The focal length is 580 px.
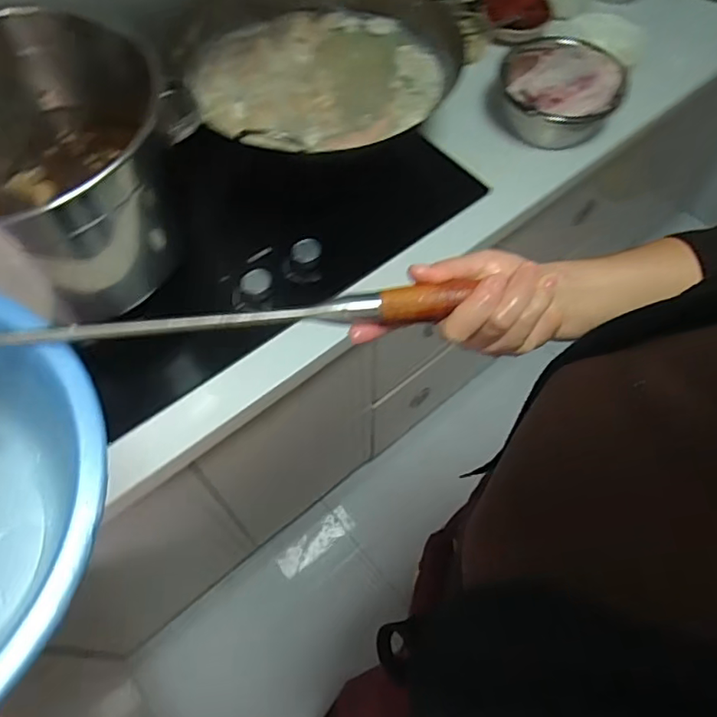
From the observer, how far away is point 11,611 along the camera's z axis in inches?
15.93

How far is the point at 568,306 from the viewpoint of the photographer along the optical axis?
423 millimetres

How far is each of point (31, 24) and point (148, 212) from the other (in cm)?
25.1

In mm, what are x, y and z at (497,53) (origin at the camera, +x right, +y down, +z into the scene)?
(255, -561, 1059)

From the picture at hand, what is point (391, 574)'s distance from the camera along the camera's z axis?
4.829ft

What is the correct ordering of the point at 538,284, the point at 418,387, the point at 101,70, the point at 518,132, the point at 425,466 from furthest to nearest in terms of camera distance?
the point at 425,466, the point at 418,387, the point at 518,132, the point at 101,70, the point at 538,284

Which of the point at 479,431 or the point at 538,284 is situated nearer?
the point at 538,284

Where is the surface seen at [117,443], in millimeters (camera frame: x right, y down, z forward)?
(-308, 109, 737)

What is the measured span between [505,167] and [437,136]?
12.3cm

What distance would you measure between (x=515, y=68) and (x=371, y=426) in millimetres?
752

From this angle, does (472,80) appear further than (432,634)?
Yes

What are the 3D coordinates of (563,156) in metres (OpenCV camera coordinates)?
(0.347, -0.342, 0.977)

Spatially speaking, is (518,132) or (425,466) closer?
(518,132)

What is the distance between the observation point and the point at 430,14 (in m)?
0.885

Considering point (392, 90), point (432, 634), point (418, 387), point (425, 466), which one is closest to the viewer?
point (432, 634)

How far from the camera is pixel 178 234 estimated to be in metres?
0.845

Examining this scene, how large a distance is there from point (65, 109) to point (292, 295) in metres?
0.405

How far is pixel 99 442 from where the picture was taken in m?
0.361

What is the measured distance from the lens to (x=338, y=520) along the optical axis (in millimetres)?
1493

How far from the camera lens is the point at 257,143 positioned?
73.8 centimetres

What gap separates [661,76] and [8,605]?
3.974 feet

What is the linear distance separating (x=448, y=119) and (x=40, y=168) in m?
0.620

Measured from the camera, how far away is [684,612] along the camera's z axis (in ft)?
1.361
